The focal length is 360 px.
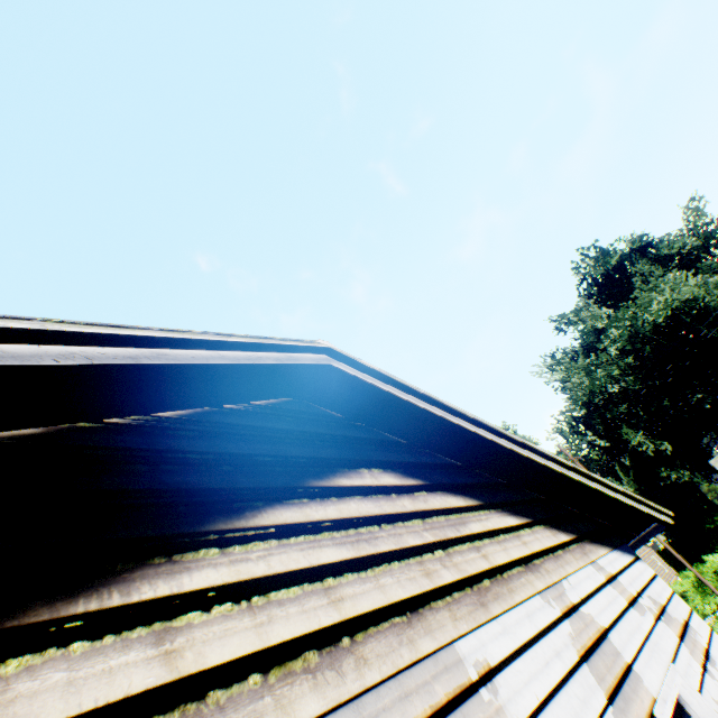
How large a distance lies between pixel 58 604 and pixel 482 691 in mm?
2158

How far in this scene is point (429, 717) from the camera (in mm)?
1736

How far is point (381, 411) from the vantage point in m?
3.71

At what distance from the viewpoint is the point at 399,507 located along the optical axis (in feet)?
9.68

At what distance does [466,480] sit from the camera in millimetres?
4051

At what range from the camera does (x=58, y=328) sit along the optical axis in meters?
1.56

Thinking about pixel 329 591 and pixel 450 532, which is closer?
pixel 329 591

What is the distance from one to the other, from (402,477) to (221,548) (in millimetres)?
1879

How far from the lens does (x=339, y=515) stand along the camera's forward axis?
249cm

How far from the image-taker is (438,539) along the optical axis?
2902 millimetres

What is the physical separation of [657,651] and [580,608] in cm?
100

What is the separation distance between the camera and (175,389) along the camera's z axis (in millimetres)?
2275

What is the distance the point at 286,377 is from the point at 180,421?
95 cm

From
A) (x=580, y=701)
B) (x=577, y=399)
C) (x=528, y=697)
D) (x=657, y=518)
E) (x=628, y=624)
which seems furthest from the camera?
(x=577, y=399)

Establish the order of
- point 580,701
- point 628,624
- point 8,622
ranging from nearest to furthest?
1. point 8,622
2. point 580,701
3. point 628,624

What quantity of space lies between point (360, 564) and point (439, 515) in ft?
3.85

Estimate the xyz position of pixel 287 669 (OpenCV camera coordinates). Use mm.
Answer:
(-310, 1351, 1563)

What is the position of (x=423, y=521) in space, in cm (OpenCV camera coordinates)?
(54, 135, 299)

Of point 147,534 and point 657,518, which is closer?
point 147,534

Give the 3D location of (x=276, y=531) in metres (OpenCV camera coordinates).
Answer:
(-0.48, 1.01, 2.10)

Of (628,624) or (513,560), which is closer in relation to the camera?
(513,560)

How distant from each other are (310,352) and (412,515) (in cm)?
160

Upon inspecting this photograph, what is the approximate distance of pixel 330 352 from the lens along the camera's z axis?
3266 millimetres
